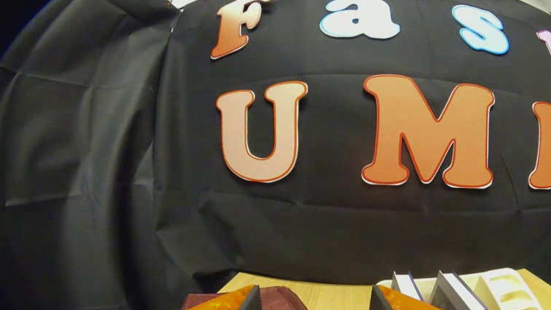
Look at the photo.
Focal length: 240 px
### What's the spatial distance between the surface at (192, 129) and the surface at (150, 104)?
24.4 centimeters.

### How far away from the viewer does the surface at (467, 212) sit?
42.8 centimeters.

### Of the surface at (373, 242) and the surface at (150, 104), which one is farther from the camera?
The surface at (150, 104).

### Depth-wise, which is further back, the surface at (360, 219) or the surface at (167, 74)?
The surface at (167, 74).

### Tell me if the surface at (192, 108) is nearer to the camera than 200 centimeters. Return a boolean.
True

